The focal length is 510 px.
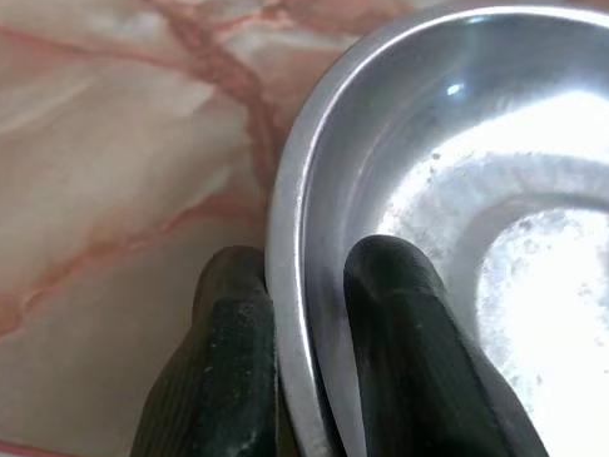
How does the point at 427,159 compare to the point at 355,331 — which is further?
the point at 427,159

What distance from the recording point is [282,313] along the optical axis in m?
0.09

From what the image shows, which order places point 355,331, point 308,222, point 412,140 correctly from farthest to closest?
point 412,140
point 308,222
point 355,331

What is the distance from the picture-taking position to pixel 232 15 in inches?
6.88

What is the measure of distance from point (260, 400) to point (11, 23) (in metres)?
0.15

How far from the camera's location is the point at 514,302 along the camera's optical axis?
0.427 ft

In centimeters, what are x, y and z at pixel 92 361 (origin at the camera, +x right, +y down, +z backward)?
(-4.3, 2.7, -10.1)

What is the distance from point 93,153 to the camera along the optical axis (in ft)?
0.43

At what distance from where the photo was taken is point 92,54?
0.15 metres

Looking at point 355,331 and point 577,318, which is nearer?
point 355,331

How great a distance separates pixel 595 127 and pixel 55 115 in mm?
164

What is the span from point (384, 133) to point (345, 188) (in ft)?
0.07

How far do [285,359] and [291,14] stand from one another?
141mm

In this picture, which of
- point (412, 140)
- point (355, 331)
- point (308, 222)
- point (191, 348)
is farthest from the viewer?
point (412, 140)

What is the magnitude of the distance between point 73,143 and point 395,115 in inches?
3.44

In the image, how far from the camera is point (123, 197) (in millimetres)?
124

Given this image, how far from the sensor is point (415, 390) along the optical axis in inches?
2.43

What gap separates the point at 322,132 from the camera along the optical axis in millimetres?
118

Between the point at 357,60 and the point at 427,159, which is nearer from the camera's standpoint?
the point at 357,60

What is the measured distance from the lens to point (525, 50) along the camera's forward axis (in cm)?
15.7

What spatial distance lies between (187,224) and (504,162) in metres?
0.10

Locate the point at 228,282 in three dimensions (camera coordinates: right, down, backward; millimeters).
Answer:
(-14, 10, -90)

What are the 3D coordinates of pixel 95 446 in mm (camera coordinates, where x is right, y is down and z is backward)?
(-39, 41, -92)
